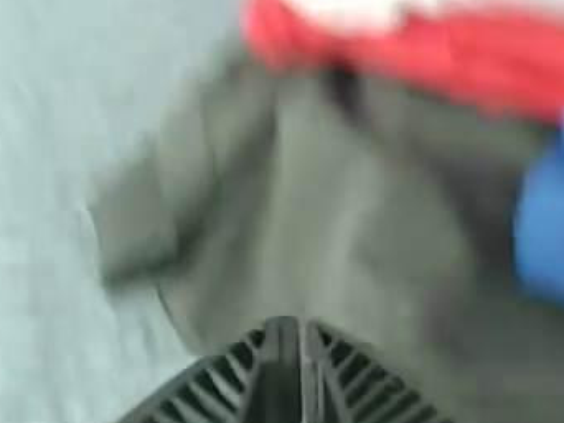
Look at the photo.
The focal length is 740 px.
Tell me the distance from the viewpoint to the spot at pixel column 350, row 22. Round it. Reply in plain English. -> 9 inches or so.
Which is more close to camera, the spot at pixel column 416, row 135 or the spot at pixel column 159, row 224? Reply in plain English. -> Going with the spot at pixel column 416, row 135.
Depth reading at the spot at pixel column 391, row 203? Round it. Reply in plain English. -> The spot at pixel column 391, row 203 sits about 8 inches away.
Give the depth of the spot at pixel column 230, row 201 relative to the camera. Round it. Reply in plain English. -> I'd say 10 inches.
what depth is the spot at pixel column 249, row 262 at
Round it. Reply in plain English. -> It's about 9 inches away.
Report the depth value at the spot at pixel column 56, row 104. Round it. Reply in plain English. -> That's 13 inches.
